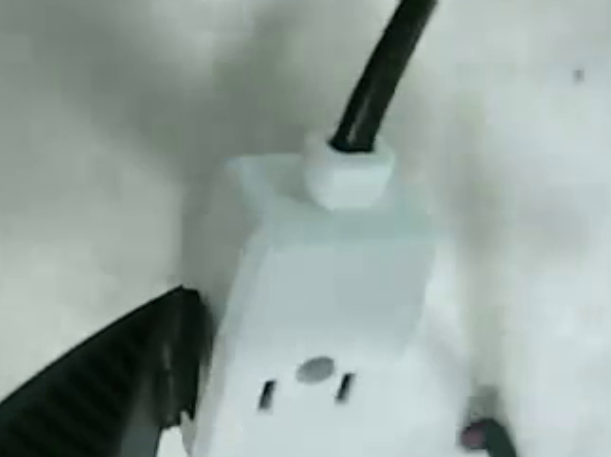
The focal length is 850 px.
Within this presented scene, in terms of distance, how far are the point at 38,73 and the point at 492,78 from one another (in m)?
0.066

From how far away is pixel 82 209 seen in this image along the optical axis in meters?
0.135

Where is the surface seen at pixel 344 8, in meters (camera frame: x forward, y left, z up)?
(0.119, -0.005, 0.031)

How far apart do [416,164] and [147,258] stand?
0.046 m

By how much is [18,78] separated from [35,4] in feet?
0.040

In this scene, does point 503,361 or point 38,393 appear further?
point 503,361

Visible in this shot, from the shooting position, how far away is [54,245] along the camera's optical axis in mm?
139

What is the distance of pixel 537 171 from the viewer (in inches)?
5.17

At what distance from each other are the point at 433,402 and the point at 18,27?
95 millimetres

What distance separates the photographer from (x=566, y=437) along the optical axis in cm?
16.0

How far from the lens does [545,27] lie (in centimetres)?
11.9

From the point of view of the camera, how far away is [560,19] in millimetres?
119

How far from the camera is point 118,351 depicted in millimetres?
113

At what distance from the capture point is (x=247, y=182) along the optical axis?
117mm

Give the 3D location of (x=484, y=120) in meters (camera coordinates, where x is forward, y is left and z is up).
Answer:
(0.127, -0.026, 0.016)

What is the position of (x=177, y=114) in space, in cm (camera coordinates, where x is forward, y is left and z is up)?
(12.7, 1.9, 1.7)

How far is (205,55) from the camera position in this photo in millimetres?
121

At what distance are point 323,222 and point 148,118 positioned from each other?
0.033m

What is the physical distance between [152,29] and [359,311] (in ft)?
0.162

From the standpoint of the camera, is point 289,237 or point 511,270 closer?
point 289,237

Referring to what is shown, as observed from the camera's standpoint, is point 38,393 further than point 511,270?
No
